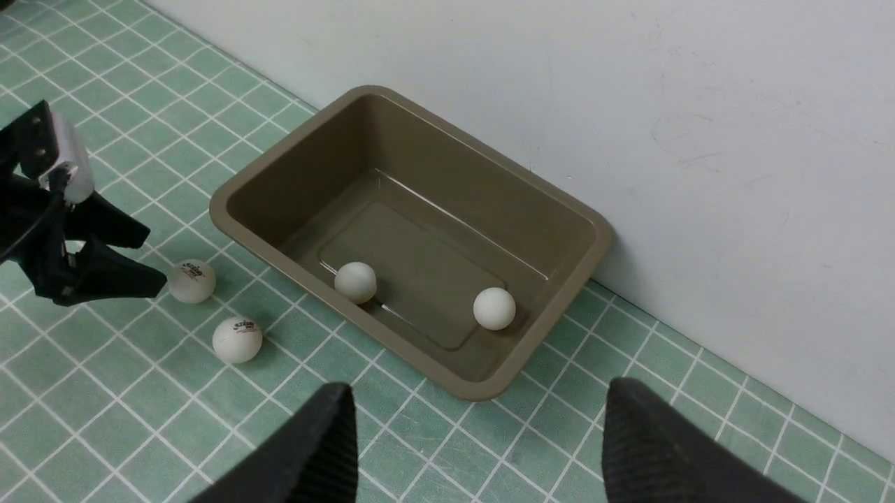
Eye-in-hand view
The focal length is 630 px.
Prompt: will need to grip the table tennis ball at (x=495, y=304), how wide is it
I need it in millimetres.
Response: 40

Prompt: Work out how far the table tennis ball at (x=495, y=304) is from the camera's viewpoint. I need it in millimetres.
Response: 584

